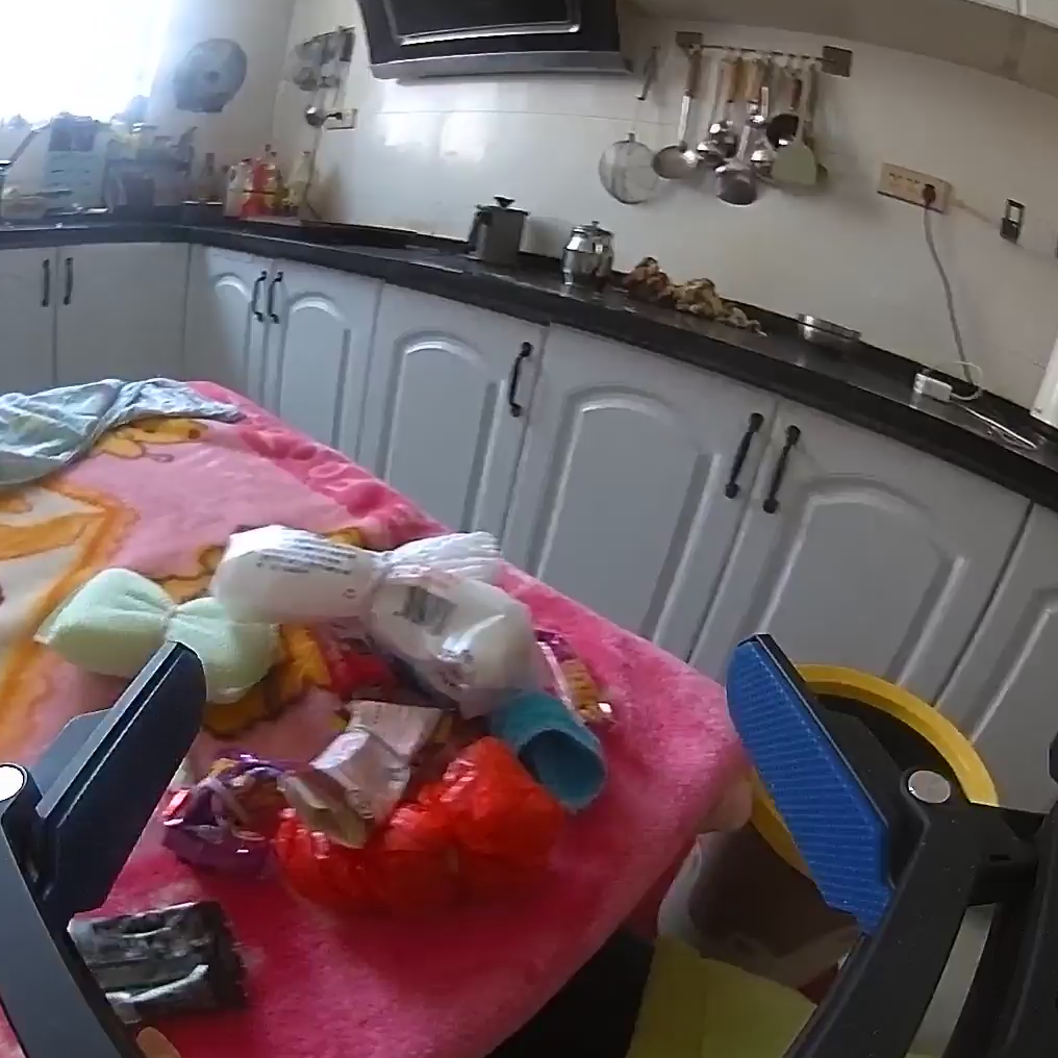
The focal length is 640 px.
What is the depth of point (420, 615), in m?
0.307
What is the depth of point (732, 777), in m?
0.348
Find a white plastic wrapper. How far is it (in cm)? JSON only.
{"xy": [276, 574], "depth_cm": 32.0}
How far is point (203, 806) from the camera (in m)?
0.224
